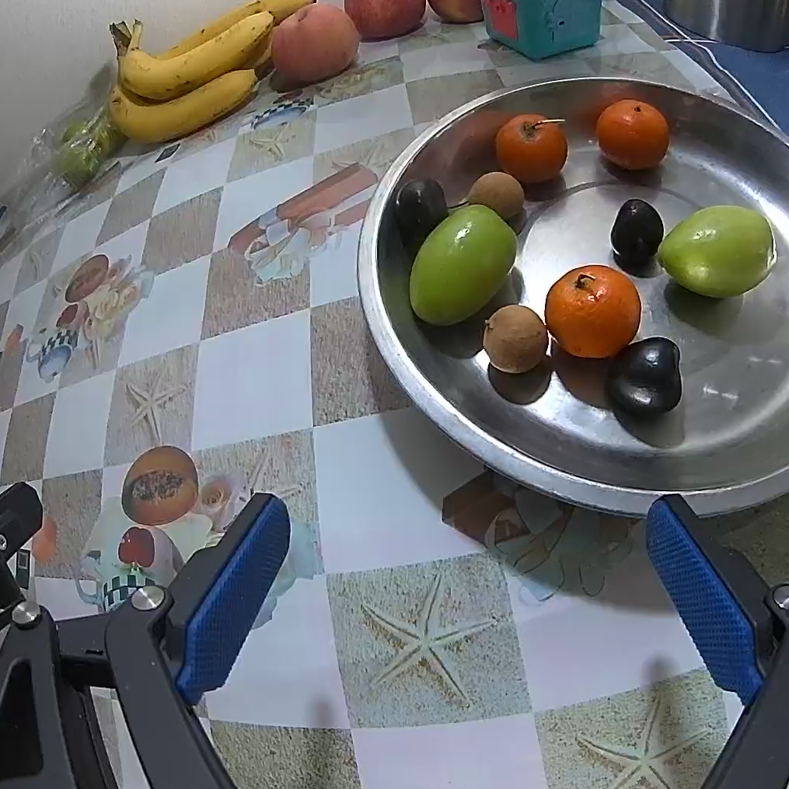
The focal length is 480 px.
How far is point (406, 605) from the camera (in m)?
0.155
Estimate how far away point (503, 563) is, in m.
0.158
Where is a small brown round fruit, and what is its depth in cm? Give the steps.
Position in the image: (515, 336)
Edge pixels: (515, 305), (515, 373)
Span in pixels = 373 - 305 = 68 px
True span ≈ 2.6 cm
Distance from the camera = focal length × true span / span in pixels = 480 × 2.6 / 68 = 18.4 cm
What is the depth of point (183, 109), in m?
0.313
